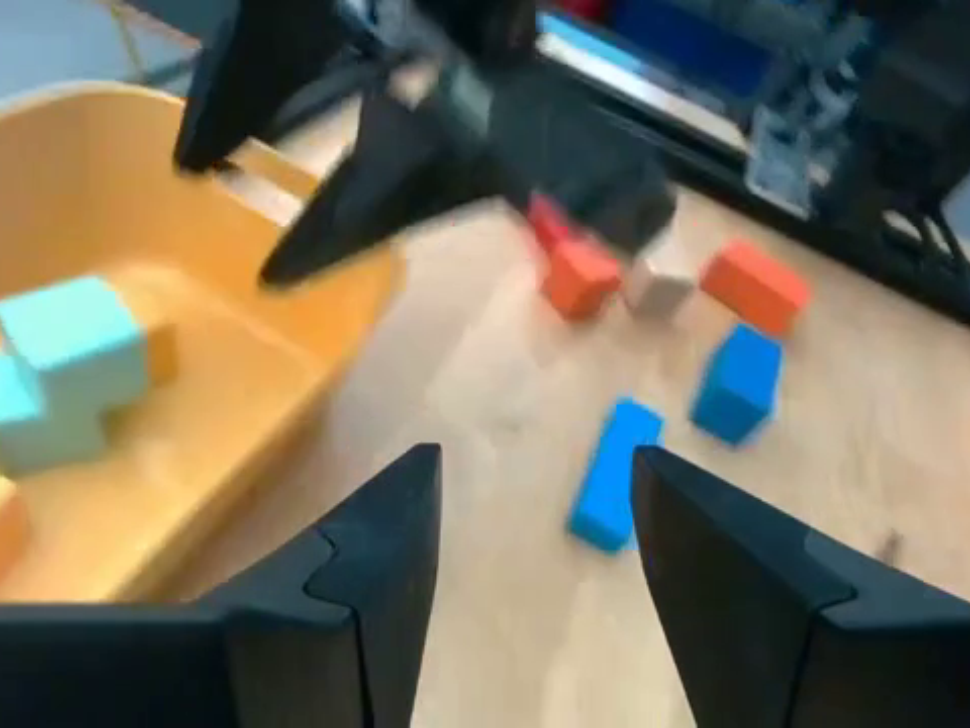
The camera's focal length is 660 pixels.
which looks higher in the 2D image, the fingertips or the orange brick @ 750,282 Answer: The orange brick @ 750,282
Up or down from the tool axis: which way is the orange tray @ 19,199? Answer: Up
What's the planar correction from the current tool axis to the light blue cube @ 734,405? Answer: Right: 11.7 centimeters; down: 7.1 centimeters
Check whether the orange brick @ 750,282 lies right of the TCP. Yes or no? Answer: Yes
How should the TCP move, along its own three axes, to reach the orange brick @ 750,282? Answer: Right: 16.0 centimeters; down: 3.1 centimeters; forward: 30.6 centimeters
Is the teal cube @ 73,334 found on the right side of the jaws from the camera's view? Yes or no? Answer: No
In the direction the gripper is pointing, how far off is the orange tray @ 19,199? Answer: 14.4 centimeters
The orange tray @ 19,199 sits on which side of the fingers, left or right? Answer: Left
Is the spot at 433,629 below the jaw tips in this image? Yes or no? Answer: Yes
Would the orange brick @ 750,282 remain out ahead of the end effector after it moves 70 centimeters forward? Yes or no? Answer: No
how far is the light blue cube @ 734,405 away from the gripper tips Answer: 24.5 centimeters
